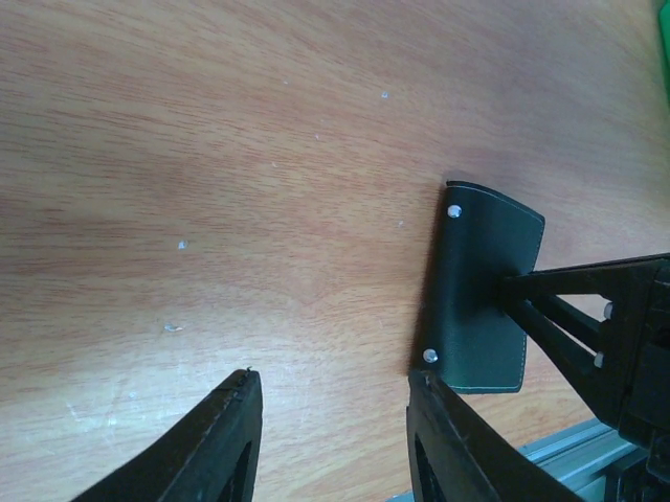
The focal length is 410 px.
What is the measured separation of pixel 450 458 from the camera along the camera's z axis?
6.7 centimetres

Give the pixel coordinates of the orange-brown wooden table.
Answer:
[209, 157]

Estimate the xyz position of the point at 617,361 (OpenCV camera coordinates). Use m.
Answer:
(0.107, 0.043, 0.152)

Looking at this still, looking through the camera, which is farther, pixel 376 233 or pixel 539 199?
pixel 539 199

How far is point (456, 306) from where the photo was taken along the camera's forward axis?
202 mm

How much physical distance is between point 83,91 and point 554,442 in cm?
36.1

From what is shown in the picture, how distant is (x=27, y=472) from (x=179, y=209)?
0.300ft

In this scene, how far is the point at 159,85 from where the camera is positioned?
0.444 feet

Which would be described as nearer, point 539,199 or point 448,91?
point 448,91

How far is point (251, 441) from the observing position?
3.73 inches

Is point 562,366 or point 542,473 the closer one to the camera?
point 542,473

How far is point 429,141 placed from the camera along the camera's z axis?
0.684 ft

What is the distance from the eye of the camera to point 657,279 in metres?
0.141

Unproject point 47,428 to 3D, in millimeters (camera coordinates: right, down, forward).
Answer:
(-87, 55, 124)

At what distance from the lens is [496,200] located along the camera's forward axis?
0.212m

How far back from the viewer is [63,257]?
123 millimetres

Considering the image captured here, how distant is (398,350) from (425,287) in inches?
1.40

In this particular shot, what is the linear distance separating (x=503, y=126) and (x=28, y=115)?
0.230 meters
